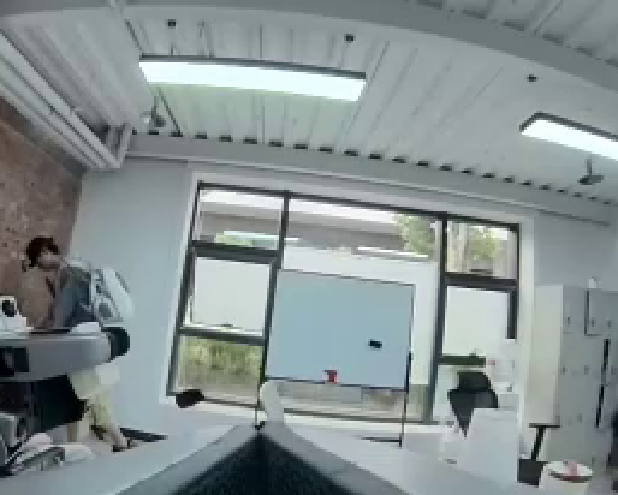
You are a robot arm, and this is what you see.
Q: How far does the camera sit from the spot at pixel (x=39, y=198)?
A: Looks like 2.529 m.
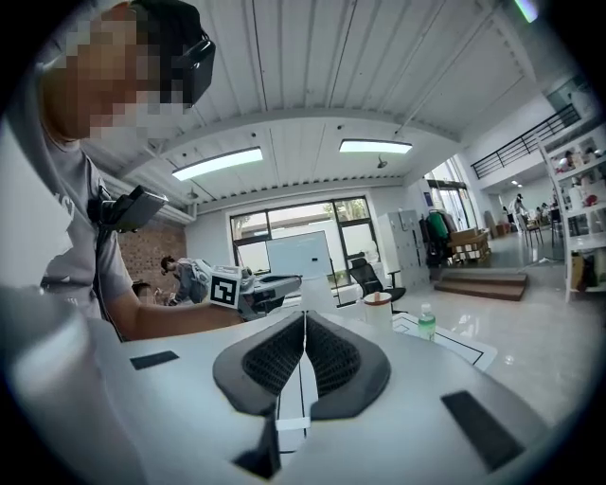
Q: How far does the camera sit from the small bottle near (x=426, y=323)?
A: Looks like 0.351 m.
